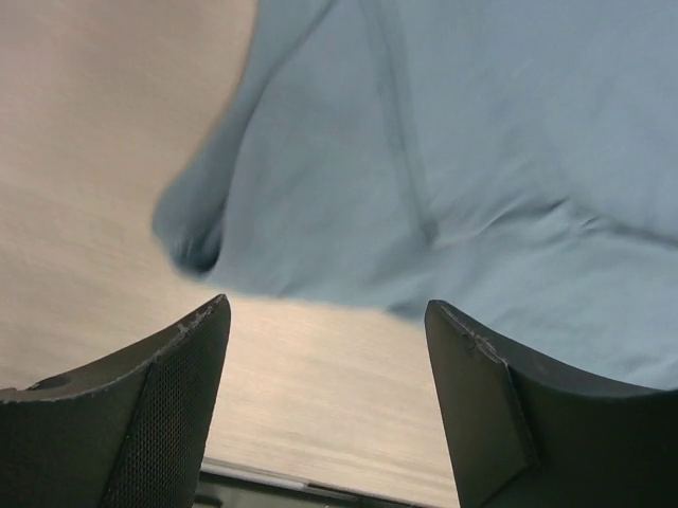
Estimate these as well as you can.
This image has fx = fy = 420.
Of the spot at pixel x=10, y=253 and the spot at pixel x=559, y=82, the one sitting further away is the spot at pixel x=559, y=82.
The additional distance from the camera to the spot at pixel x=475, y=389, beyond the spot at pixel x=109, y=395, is 31 millimeters.
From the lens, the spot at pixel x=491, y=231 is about 285 millimeters away.
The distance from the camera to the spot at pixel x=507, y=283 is 303 millimeters.
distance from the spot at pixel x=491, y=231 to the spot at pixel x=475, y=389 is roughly 204 millimeters
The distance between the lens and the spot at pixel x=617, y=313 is 344 millimeters.
